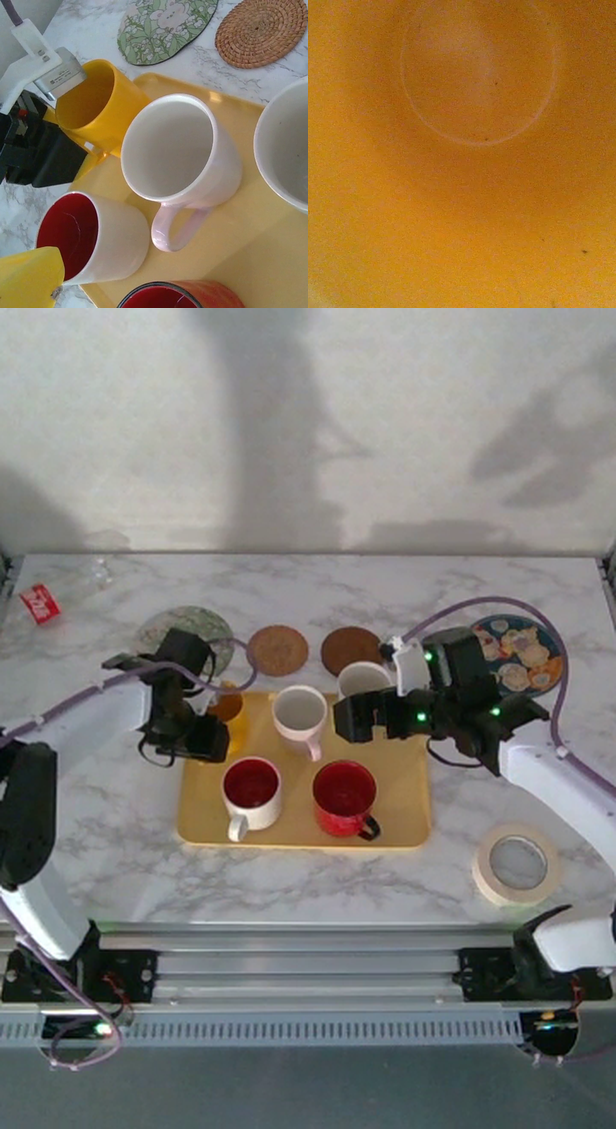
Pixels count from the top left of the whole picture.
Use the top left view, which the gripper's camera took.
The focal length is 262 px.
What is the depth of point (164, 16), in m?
0.394
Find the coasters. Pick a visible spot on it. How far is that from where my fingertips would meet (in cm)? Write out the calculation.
Where the fingertips would meet: pixel (191, 262), depth: about 9.3 cm
Coasters: pixel (262, 32), depth: about 30.1 cm
Ahead = object depth - fingertip depth = 30.1 - 9.3 = 20.8 cm
Right of the fingertips: about 8.3 cm
Down from the fingertips: about -18.6 cm
Total distance = sqrt(ahead^2 + right^2 + down^2) = sqrt(20.8^2 + 8.3^2 + (-18.6)^2) = 29.1 cm
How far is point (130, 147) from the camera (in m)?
0.208
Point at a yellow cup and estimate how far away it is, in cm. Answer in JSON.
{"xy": [94, 99], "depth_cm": 28.8}
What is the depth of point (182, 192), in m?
0.169
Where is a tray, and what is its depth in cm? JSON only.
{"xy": [276, 238], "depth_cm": 22.9}
